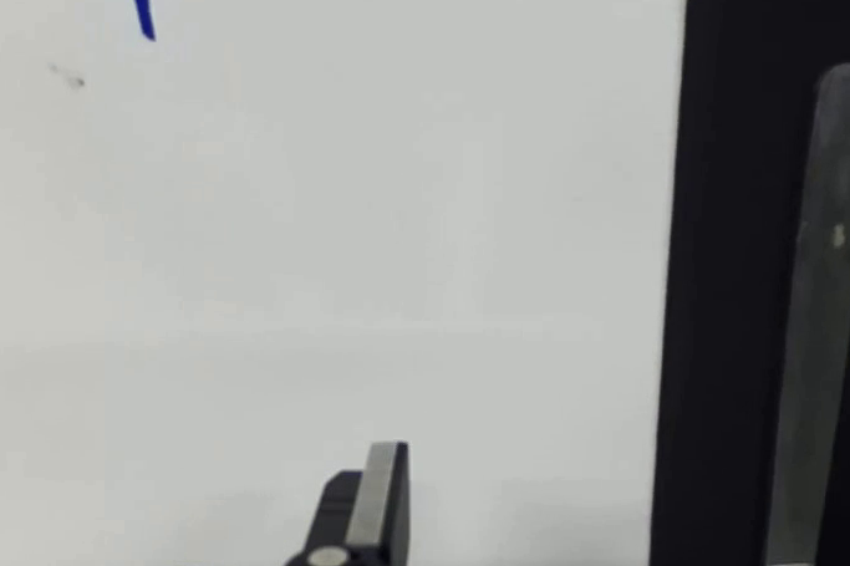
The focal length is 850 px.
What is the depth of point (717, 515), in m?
0.200
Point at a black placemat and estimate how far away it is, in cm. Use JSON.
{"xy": [724, 172], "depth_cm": 17.7}
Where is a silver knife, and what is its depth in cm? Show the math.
Location: (820, 332)
Edges: (782, 365), (844, 373)
Apparent size = sqrt((844 - 782)^2 + (373 - 365)^2) = 63 px
True size ≈ 1.4 cm
Depth = focal length * true size / apparent size = 850 * 1.4 / 63 = 18.9 cm
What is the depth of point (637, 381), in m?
0.189
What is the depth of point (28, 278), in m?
0.169
